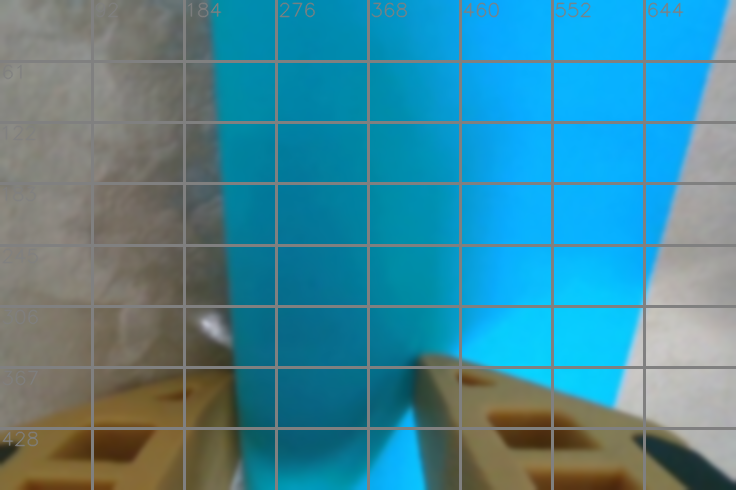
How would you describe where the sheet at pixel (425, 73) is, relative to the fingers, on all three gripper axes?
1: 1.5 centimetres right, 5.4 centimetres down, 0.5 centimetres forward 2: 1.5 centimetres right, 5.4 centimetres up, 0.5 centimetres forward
2
